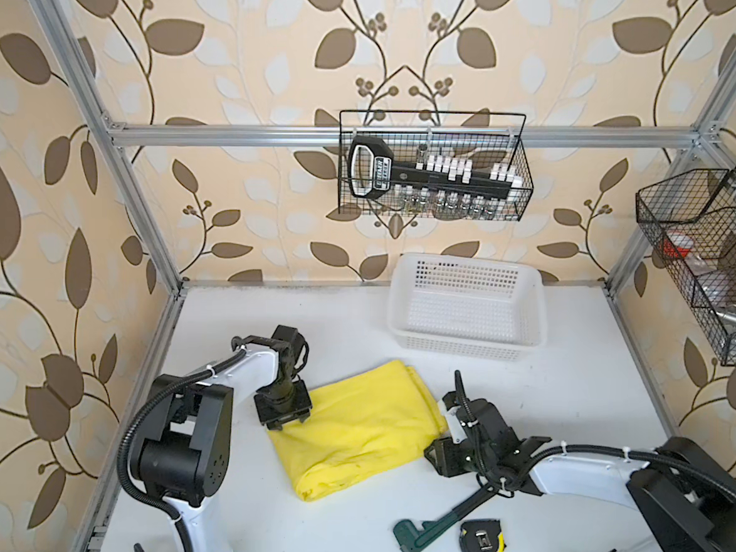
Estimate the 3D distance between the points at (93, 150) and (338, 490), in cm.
83.2
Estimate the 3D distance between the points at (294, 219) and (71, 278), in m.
0.481
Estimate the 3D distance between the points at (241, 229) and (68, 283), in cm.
40.7
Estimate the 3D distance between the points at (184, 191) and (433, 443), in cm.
78.2
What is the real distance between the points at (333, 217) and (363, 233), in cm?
8.7
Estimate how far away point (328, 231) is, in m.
1.135
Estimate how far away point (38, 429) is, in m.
0.765
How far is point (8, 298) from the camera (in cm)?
70.8
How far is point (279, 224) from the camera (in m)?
1.121
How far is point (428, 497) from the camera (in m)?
0.877
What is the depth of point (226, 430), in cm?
53.9
